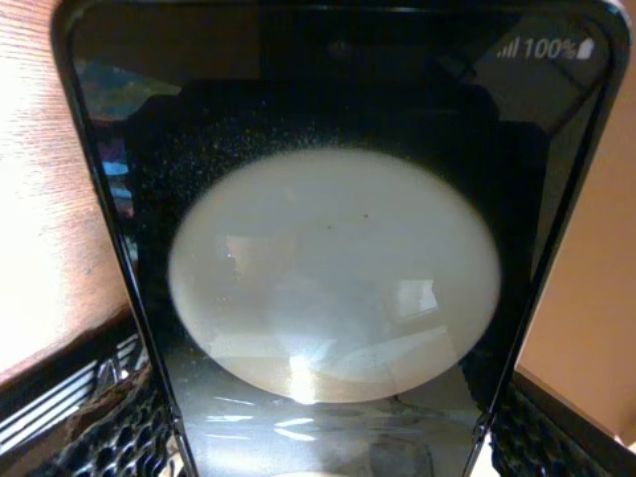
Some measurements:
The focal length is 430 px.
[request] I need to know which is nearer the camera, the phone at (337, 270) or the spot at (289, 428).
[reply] That would be the phone at (337, 270).
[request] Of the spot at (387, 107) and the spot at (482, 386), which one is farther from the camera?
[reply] The spot at (482, 386) is the farther one.
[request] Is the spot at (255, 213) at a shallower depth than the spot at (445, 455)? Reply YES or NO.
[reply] YES.
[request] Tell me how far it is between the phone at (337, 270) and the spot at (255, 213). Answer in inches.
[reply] approx 0.7 in
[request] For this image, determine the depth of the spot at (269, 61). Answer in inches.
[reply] 2.3 in from the camera.
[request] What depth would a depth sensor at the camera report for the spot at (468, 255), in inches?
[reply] 2.8 in or so.
